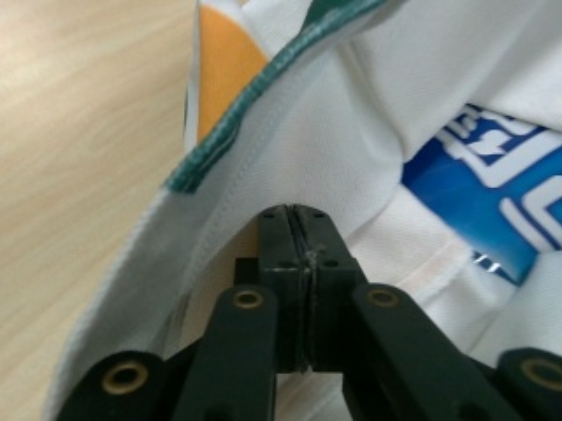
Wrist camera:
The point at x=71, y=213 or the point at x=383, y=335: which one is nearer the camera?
the point at x=383, y=335
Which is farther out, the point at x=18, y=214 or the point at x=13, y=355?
the point at x=18, y=214
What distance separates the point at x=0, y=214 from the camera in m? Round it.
around 0.18 metres
